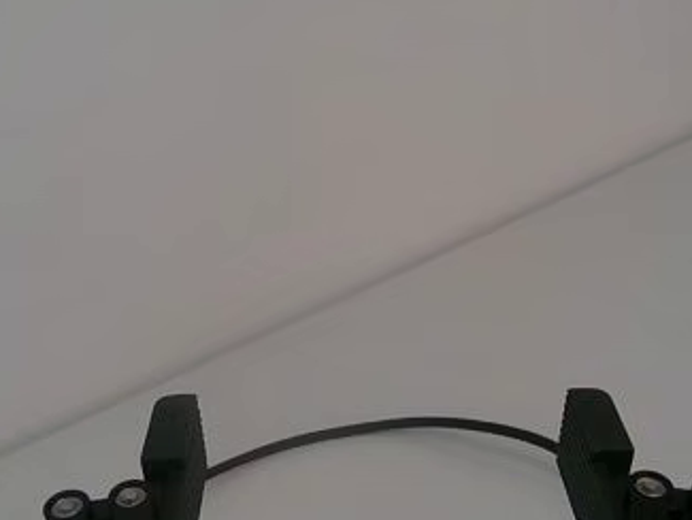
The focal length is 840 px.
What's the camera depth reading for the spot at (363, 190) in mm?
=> The spot at (363, 190) sits about 511 mm away.
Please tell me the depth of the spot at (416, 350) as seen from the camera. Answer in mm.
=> 440 mm from the camera.
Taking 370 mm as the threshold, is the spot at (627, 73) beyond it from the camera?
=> yes
